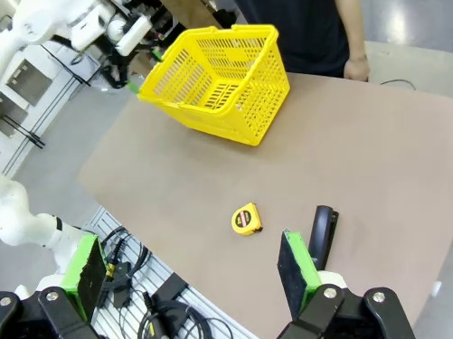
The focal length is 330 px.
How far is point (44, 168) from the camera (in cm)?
367.0
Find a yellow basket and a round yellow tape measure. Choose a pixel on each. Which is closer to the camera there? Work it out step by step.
Yellow basket: pixel (220, 81), depth: about 99.9 cm
Round yellow tape measure: pixel (246, 222), depth: about 66.2 cm
Depths: 66.2 < 99.9
Closer to the camera: round yellow tape measure
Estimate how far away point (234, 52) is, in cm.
85.7
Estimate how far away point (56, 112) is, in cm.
446.1
